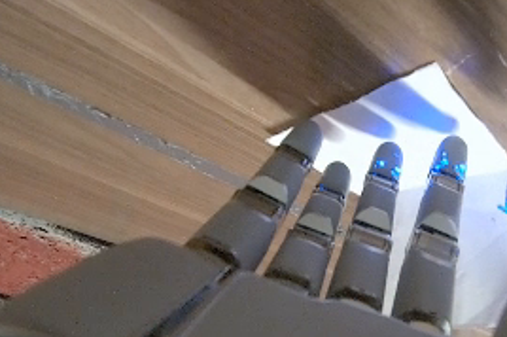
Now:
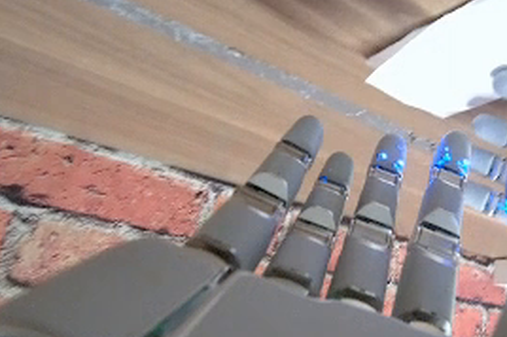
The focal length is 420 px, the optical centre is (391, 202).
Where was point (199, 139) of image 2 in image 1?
[83, 200]
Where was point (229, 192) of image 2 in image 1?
hidden
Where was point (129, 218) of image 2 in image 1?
out of view
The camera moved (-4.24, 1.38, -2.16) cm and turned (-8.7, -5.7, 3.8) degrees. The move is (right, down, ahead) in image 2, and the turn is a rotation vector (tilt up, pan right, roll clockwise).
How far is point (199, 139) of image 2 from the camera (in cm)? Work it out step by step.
In image 1: (83, 200)
Lens distortion: small
With the camera's turn undone = (83, 200) rotated by (8.7, 5.7, -3.8) degrees = (139, 156)
Disparity in x = 139 − 199 = -60 px
Pixels from centre = 139 − 391 = -252 px
Depth = (focal length × move right − pixels from centre × move ahead) / disparity = (420 × (-4.24) − (-252) × (-2.16)) / (-60) = (-1780.8 − 544.32) / (-60) = -2325.12 / (-60) = 38.8 cm
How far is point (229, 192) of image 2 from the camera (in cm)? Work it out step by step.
In image 1: hidden, so can't triangulate
Depth ≈ 50.9 cm
